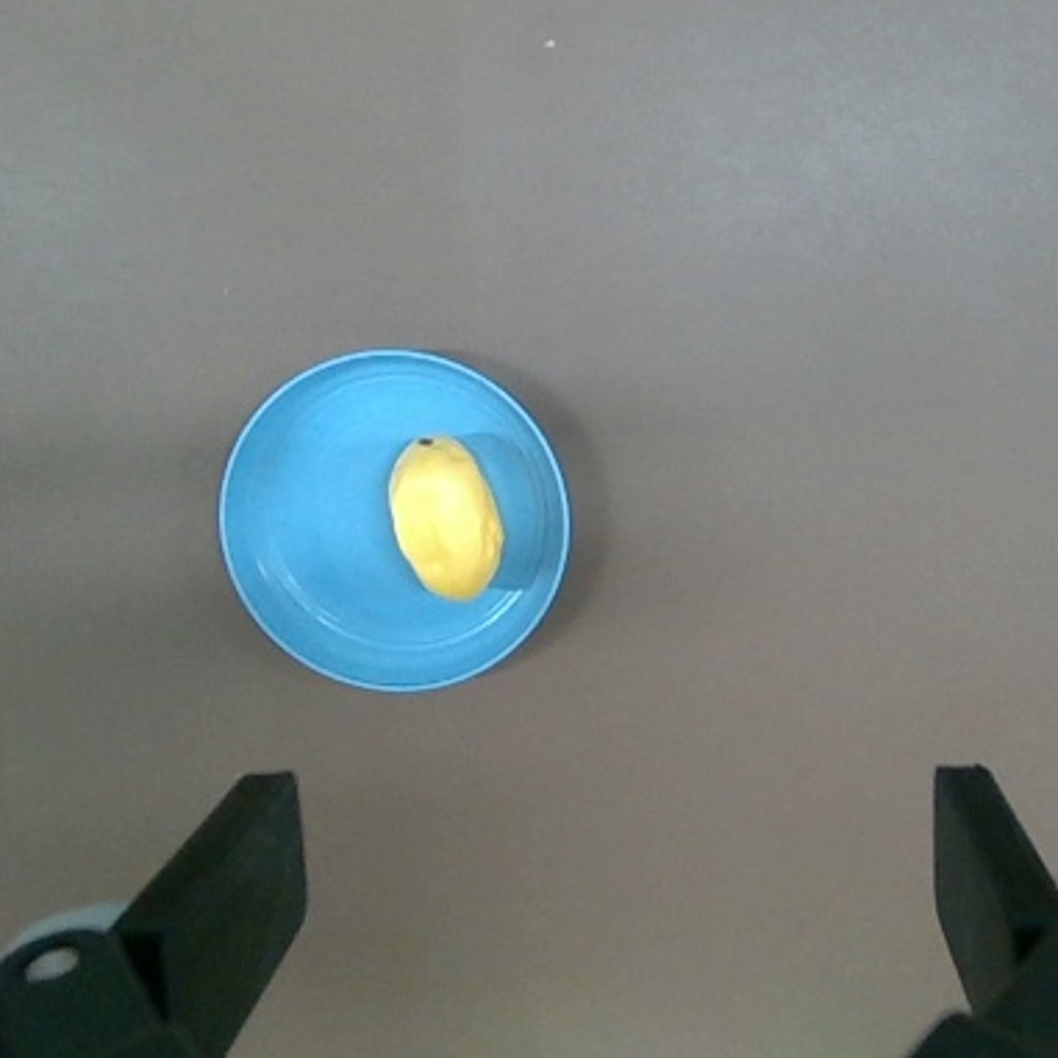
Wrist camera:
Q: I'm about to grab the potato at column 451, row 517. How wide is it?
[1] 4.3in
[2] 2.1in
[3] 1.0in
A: [2]
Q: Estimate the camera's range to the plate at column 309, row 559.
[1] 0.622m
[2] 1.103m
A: [1]
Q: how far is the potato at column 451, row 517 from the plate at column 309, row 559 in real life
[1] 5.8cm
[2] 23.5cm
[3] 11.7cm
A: [3]
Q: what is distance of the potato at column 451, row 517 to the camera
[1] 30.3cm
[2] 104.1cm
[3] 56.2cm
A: [3]
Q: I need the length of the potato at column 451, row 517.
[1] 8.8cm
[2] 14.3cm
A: [1]
